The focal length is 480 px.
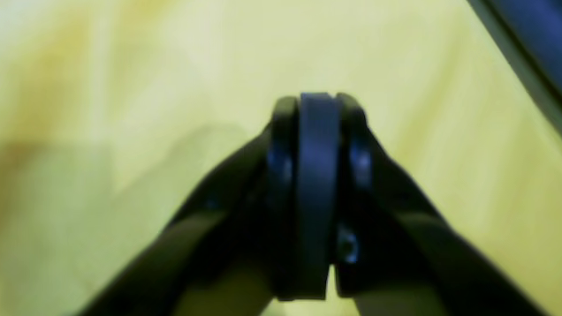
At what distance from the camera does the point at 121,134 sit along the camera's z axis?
0.168 meters

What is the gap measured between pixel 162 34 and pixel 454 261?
0.462ft

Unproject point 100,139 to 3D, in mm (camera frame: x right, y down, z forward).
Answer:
(-61, -6, 166)

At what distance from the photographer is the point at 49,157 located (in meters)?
0.162

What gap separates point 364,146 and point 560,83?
0.485 ft

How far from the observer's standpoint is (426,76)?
0.194 metres

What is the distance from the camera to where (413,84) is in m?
0.192

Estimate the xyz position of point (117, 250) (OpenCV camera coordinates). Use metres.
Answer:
(-0.053, 0.030, 0.160)

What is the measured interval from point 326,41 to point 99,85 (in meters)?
0.085

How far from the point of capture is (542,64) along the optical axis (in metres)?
0.200

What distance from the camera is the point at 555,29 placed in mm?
200

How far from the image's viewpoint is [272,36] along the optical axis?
184mm

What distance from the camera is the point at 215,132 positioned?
17.3cm

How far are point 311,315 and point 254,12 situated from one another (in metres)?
0.114

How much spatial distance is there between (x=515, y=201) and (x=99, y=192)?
0.523 ft

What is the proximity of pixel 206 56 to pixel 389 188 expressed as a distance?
0.111 m

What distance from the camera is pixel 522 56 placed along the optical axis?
0.206 meters

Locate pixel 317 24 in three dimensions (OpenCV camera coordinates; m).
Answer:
(0.015, -0.053, 0.189)
